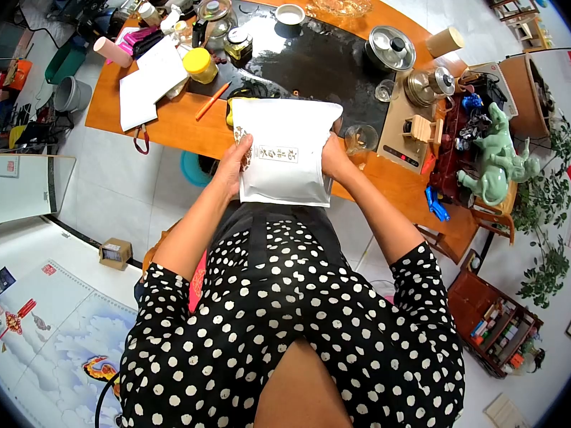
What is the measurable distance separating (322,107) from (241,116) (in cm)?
18.3

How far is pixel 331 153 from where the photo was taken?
36.1 centimetres

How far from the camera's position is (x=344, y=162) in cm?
36.1

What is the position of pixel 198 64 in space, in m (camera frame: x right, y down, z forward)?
(-0.210, -0.361, 0.411)

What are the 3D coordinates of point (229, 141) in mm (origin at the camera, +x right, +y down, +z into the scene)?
(-152, -196, 563)

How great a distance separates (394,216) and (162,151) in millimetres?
1412

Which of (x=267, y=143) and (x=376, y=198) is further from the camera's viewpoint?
(x=267, y=143)

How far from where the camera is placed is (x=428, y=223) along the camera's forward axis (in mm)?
729

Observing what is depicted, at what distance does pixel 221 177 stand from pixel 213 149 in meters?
0.188

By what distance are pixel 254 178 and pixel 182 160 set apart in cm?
77.5

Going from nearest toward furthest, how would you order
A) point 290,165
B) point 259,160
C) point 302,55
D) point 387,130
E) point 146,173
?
point 290,165 → point 259,160 → point 302,55 → point 387,130 → point 146,173

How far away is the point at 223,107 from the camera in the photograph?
0.537m

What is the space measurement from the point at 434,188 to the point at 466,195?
0.506 ft

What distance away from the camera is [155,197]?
1.281 meters

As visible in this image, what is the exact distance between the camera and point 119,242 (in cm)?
124.6

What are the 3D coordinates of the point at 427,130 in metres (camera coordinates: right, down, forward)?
(0.450, -0.257, 0.551)

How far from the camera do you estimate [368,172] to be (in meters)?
0.632

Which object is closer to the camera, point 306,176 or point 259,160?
point 306,176

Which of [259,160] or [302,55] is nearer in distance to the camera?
[259,160]

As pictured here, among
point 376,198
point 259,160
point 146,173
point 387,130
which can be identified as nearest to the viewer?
point 376,198

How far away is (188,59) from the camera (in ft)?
1.327

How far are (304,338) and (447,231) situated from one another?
871 millimetres

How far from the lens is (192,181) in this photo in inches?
44.09
